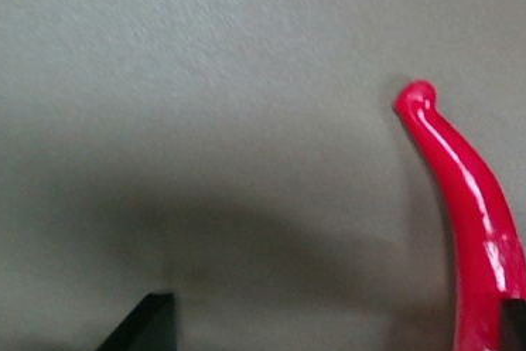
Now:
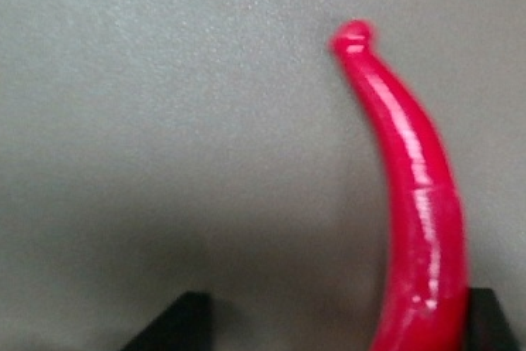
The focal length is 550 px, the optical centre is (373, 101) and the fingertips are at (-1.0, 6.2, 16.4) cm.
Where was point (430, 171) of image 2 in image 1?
[496, 222]
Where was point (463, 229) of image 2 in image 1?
out of view
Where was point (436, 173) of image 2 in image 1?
[501, 224]
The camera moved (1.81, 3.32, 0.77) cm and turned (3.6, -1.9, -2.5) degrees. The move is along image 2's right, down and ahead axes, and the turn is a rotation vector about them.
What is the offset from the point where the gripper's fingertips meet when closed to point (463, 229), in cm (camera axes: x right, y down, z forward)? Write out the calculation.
In image 1: out of view, so can't triangulate
Depth: about 15.1 cm
Right of the camera = (x - centre x) * depth / focal length = (463 - 373) * 15.1 / 550 = 2.5 cm
Down from the camera = (y - centre y) * depth / focal length = (229 - 101) * 15.1 / 550 = 3.5 cm
Offset = (right, down, depth) - fingertips = (2.5, 3.5, 15.1) - (-1.0, 6.2, 16.4) = (3.5, -2.7, -1.3) cm
Would the fingertips close on that exact spot? no
